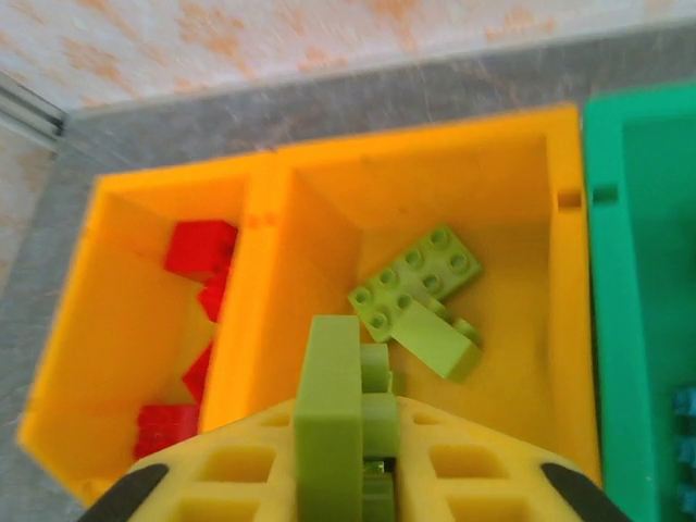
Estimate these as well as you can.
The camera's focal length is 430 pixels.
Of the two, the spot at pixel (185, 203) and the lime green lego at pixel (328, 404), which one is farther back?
the spot at pixel (185, 203)
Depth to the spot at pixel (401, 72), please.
27.4 cm
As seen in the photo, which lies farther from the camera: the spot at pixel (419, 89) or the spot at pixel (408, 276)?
the spot at pixel (419, 89)
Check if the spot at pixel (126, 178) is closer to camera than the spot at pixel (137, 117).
yes
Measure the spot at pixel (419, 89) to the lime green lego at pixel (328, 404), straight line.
24.4 cm
